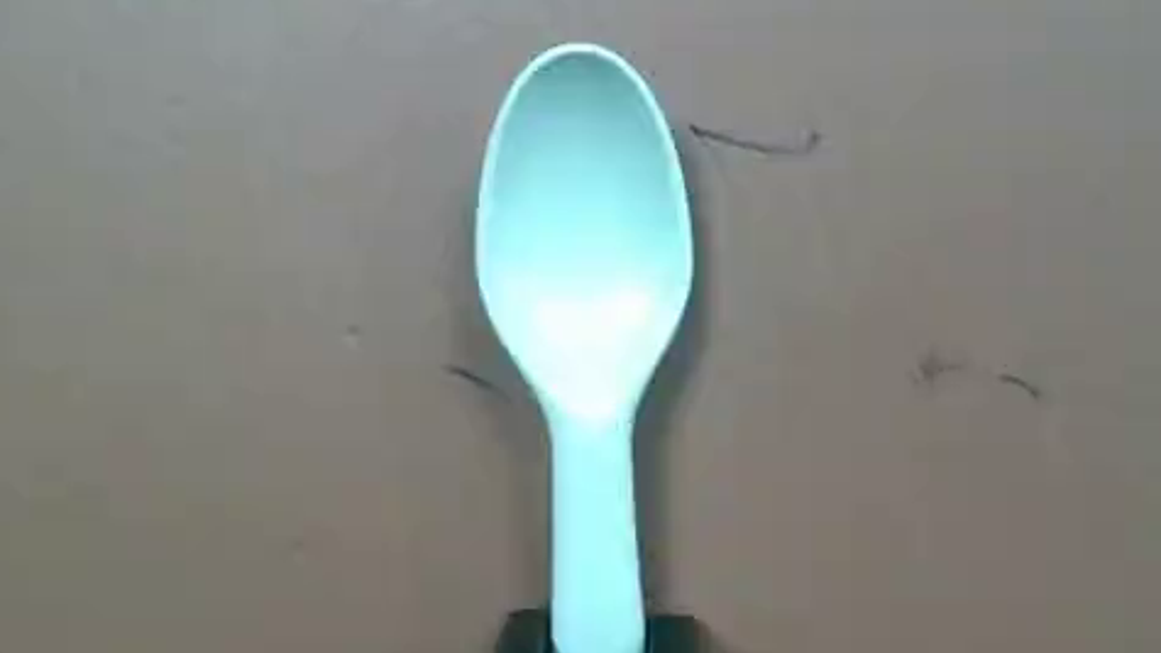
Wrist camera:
range to the rounded scoop at 582,213: 15.0 cm
the rounded scoop at 582,213 aperture needed: 3.3 cm
the rounded scoop at 582,213 size along longest axis: 5.7 cm
